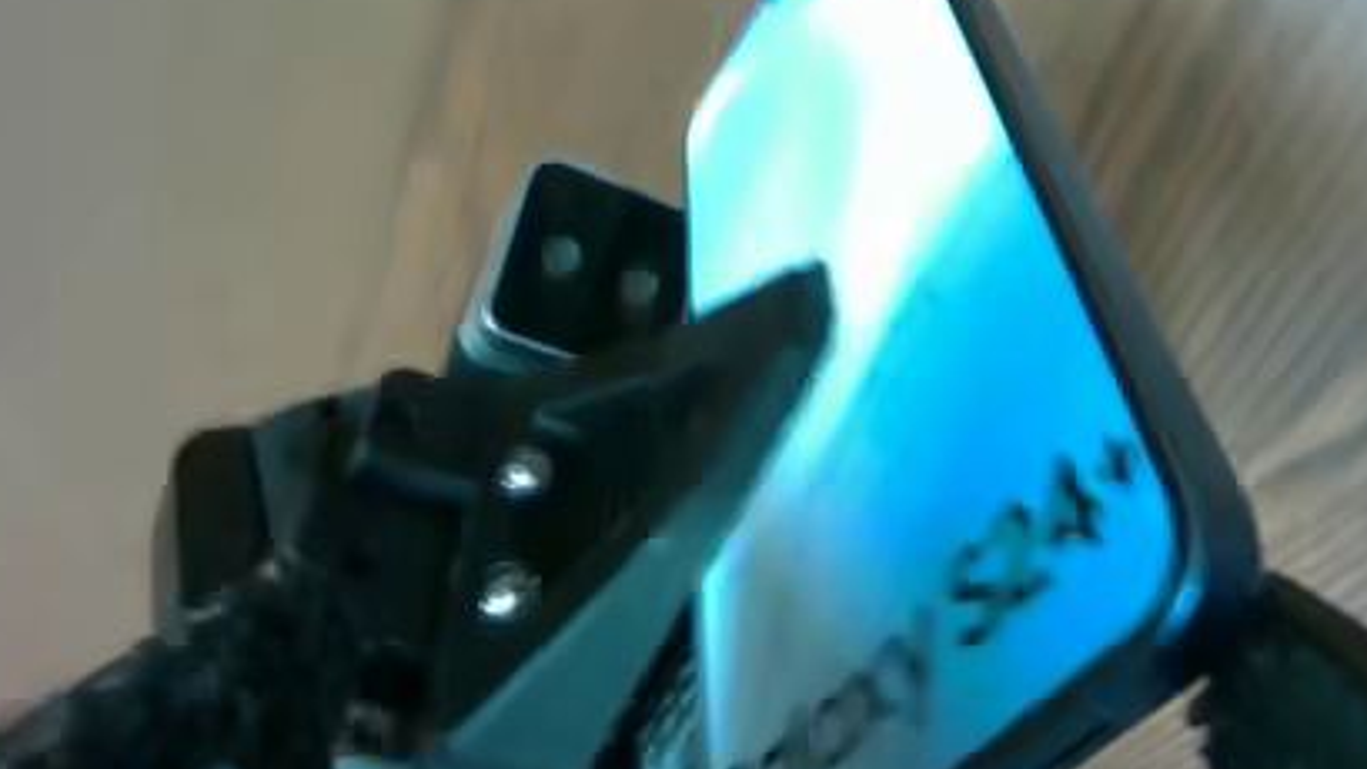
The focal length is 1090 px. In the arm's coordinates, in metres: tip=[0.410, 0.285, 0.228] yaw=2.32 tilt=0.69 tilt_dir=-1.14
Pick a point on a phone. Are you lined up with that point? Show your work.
Phone: pixel (910, 265)
Going straight down, the gripper lands at: (928, 529)
Gap right in the picture ≈ -0.016 m
Gap up in the picture ≈ 0.021 m
Picture right, in the arm's axes = (cos(yaw), sin(yaw)) = (cos(2.32), sin(2.32)) = (-0.681, 0.732)
Picture up, in the arm's axes = (-sin(yaw), cos(yaw)) = (-0.732, -0.681)
Move = gap right × picture right + gap up × picture up = -0.016 × (-0.681, 0.732) + 0.021 × (-0.732, -0.681) = (-0.004, -0.026) m
Target = tip + move = (0.410, 0.285) + (-0.004, -0.026) = (0.406, 0.259) m
Distance to move = √((-0.004)² + (-0.026)²) = 0.026 m
Lined up (within 0.02 m)? 0.026 ≥ 0.02, so no
